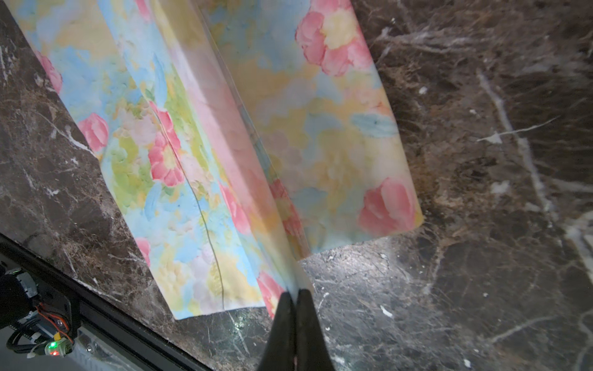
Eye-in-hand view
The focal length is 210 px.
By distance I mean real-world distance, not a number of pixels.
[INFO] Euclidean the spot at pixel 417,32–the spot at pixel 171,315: 319mm
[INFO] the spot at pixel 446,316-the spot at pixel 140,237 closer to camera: the spot at pixel 446,316
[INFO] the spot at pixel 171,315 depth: 229mm
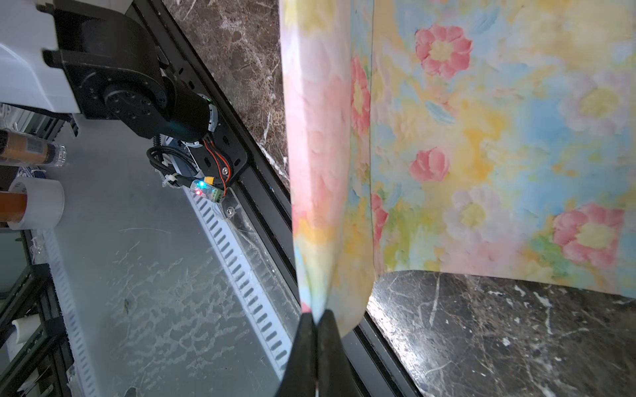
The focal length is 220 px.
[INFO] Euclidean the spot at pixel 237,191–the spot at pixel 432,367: 277mm
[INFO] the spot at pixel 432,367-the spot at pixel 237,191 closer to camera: the spot at pixel 432,367
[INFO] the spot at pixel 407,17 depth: 214mm
